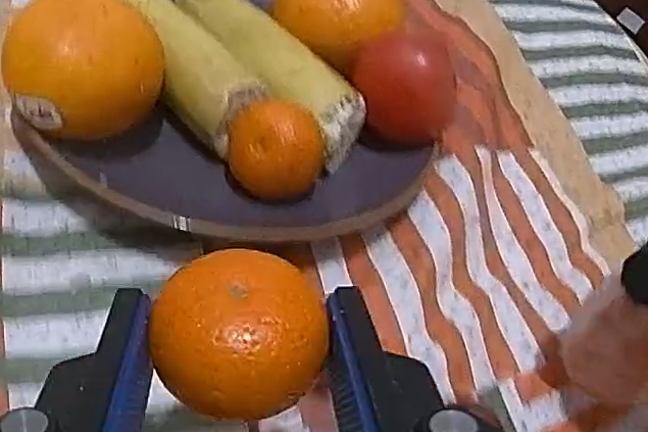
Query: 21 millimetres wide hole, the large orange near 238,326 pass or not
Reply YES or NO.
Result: NO
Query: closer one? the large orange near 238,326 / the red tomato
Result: The large orange
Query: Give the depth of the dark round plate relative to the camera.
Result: Approximately 247 millimetres
